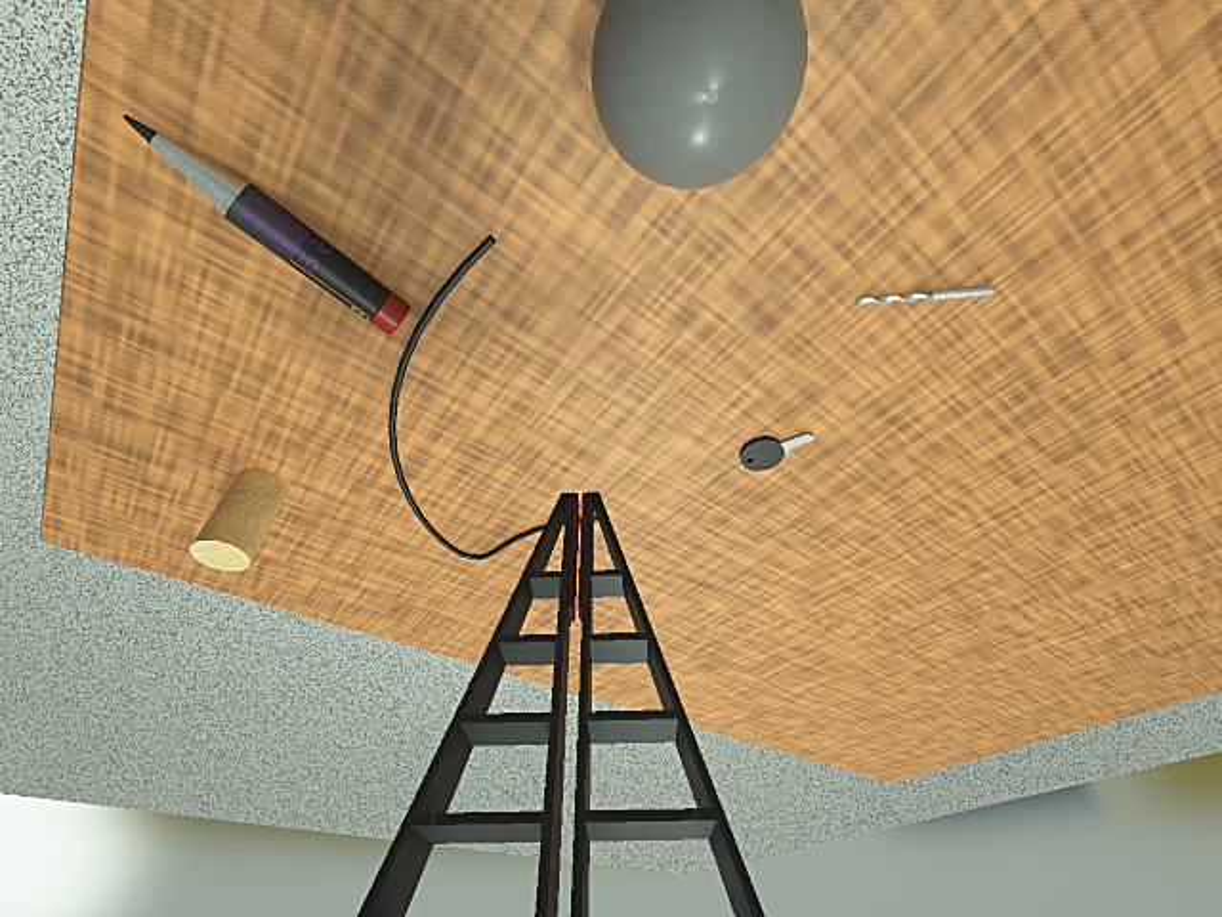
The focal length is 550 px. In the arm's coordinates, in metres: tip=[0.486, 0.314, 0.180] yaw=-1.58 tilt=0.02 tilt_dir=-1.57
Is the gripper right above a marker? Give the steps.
Marker: pixel (283, 234)
Where the gripper would land: (586, 244)
Gap right in the picture ≈ -0.121 m
Gap up in the picture ≈ 0.016 m
Picture right, in the arm's axes = (cos(yaw), sin(yaw)) = (cos(-1.58), sin(-1.58)) = (-0.009, -1.000)
Picture up, in the arm's axes = (-sin(yaw), cos(yaw)) = (1.000, -0.009)
Move = gap right × picture right + gap up × picture up = -0.121 × (-0.009, -1.000) + 0.016 × (1.000, -0.009) = (0.017, 0.121) m
Target = tip + move = (0.486, 0.314) + (0.017, 0.121) = (0.503, 0.435) m
Length of the move = √(0.017² + 0.121²) = 0.122 m
Lined up (within 0.02 m)? 0.122 ≥ 0.02, so no
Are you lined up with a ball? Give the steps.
Ball: pixel (697, 85)
Where the gripper would land: (586, 244)
Gap right in the picture ≈ 0.035 m
Gap up in the picture ≈ 0.070 m
Picture right, in the arm's axes = (cos(yaw), sin(yaw)) = (cos(-1.58), sin(-1.58)) = (-0.009, -1.000)
Picture up, in the arm's axes = (-sin(yaw), cos(yaw)) = (1.000, -0.009)
Move = gap right × picture right + gap up × picture up = 0.035 × (-0.009, -1.000) + 0.070 × (1.000, -0.009) = (0.070, -0.036) m
Target = tip + move = (0.486, 0.314) + (0.070, -0.036) = (0.556, 0.278) m
Length of the move = √(0.070² + (-0.036)²) = 0.079 m
Lined up (within 0.02 m)? 0.079 ≥ 0.02, so no
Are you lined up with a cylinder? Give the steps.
Cylinder: pixel (239, 520)
Where the gripper would land: (586, 244)
Gap right in the picture ≈ -0.205 m
Gap up in the picture ≈ -0.135 m
Picture right, in the arm's axes = (cos(yaw), sin(yaw)) = (cos(-1.58), sin(-1.58)) = (-0.009, -1.000)
Picture up, in the arm's axes = (-sin(yaw), cos(yaw)) = (1.000, -0.009)
Move = gap right × picture right + gap up × picture up = -0.205 × (-0.009, -1.000) + (-0.135) × (1.000, -0.009) = (-0.133, 0.206) m
Target = tip + move = (0.486, 0.314) + (-0.133, 0.206) = (0.353, 0.520) m
Length of the move = √((-0.133)² + 0.206²) = 0.245 m
Lined up (within 0.02 m)? 0.245 ≥ 0.02, so no
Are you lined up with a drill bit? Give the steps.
Drill bit: pixel (928, 295)
Where the gripper would land: (586, 244)
Gap right in the picture ≈ 0.163 m
Gap up in the picture ≈ -0.029 m
Picture right, in the arm's axes = (cos(yaw), sin(yaw)) = (cos(-1.58), sin(-1.58)) = (-0.009, -1.000)
Picture up, in the arm's axes = (-sin(yaw), cos(yaw)) = (1.000, -0.009)
Move = gap right × picture right + gap up × picture up = 0.163 × (-0.009, -1.000) + (-0.029) × (1.000, -0.009) = (-0.030, -0.163) m
Target = tip + move = (0.486, 0.314) + (-0.030, -0.163) = (0.456, 0.151) m
Length of the move = √((-0.030)² + (-0.163)²) = 0.166 m
Lined up (within 0.02 m)? 0.166 ≥ 0.02, so no
